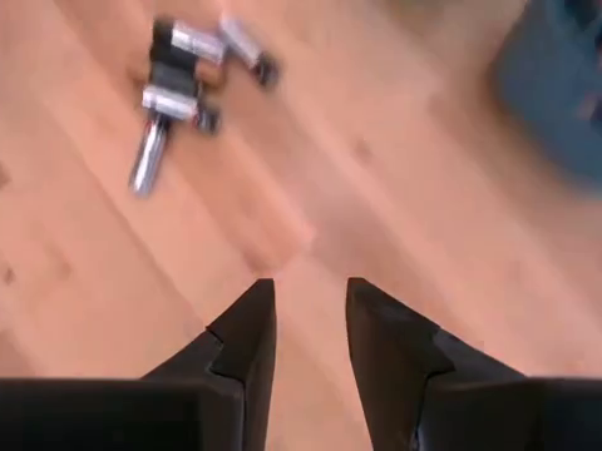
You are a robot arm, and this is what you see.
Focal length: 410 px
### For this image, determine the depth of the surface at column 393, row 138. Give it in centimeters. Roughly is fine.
26 cm

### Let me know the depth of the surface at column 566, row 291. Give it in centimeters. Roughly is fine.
26 cm

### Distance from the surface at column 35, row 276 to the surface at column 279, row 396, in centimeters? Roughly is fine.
16 cm

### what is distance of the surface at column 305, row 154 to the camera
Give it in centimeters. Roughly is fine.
26 cm

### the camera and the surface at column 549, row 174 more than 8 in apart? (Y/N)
Y

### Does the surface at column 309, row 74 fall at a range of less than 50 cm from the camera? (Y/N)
Y

